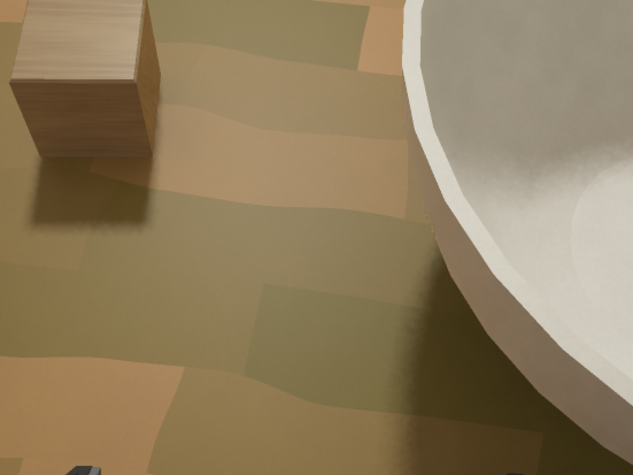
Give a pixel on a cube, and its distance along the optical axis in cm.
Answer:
(87,76), 17.7 cm

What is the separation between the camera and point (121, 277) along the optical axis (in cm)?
18.2

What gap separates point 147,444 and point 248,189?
6.7cm

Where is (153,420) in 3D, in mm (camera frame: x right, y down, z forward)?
(-34, 38, 165)

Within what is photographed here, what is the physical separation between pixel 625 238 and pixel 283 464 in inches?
3.76

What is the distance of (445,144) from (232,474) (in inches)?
3.15

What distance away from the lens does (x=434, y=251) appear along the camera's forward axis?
189 mm

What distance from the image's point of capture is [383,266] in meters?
0.19

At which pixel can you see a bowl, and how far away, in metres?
(624, 207), 0.193 metres

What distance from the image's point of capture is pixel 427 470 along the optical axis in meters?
0.16

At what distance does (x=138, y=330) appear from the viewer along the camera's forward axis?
17.6cm

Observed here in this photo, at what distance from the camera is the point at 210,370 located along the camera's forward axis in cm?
17.1

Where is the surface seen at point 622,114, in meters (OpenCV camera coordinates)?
(0.078, -0.031, 0.205)

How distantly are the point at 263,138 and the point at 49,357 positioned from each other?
0.248 feet

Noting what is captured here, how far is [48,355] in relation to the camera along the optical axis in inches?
6.76

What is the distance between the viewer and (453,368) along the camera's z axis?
174mm
